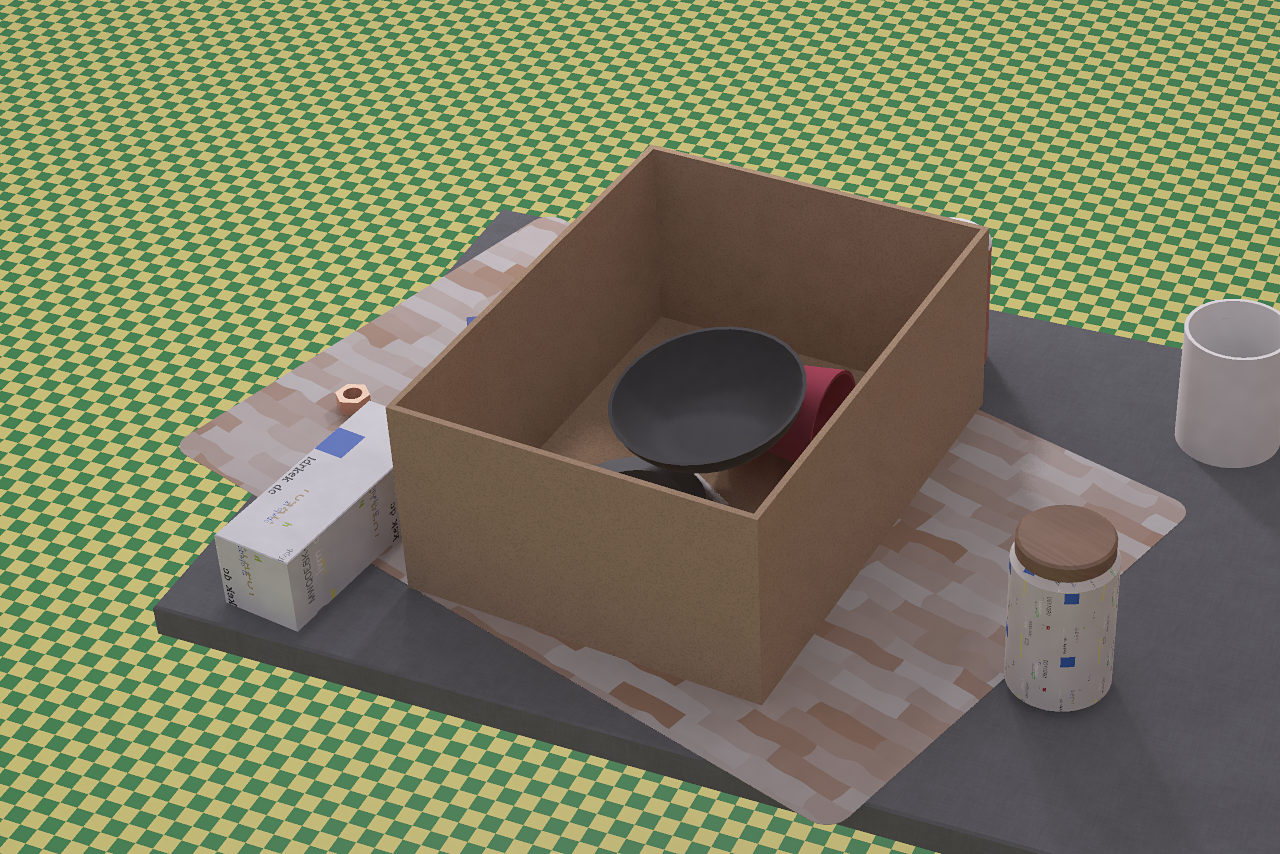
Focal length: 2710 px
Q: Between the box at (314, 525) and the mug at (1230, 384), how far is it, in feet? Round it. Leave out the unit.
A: 2
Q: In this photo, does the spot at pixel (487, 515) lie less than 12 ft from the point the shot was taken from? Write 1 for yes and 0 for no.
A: 1
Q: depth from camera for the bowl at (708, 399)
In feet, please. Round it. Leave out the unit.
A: 7
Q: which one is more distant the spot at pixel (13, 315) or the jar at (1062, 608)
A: spot at pixel (13, 315)
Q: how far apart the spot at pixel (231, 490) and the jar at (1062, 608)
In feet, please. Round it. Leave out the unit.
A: 5
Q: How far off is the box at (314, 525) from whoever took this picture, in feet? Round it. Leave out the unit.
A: 7
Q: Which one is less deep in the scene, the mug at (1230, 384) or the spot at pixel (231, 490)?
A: mug at (1230, 384)
